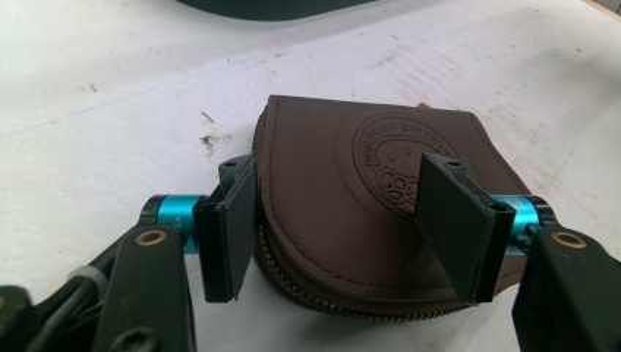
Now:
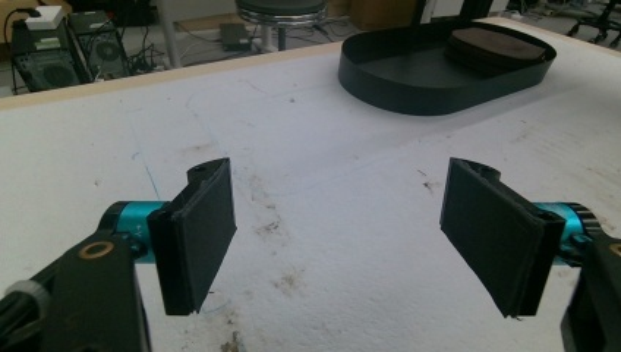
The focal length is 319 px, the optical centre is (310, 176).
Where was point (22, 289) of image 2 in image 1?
on the gripper
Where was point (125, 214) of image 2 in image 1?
on the gripper
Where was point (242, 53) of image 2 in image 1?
out of view
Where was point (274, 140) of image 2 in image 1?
out of view
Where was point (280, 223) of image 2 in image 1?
out of view
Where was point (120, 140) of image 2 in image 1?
out of view
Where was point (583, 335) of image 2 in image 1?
on the gripper
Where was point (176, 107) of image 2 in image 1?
out of view
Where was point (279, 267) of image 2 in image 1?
out of view
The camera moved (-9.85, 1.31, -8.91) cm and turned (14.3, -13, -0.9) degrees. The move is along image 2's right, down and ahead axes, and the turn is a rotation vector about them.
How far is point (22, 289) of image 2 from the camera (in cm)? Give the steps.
In image 1: it moves with the camera, so can't triangulate
Depth by eye ≈ 5.9 cm
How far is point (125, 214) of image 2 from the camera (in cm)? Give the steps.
In image 1: it moves with the camera, so can't triangulate
Depth by eye ≈ 7.8 cm
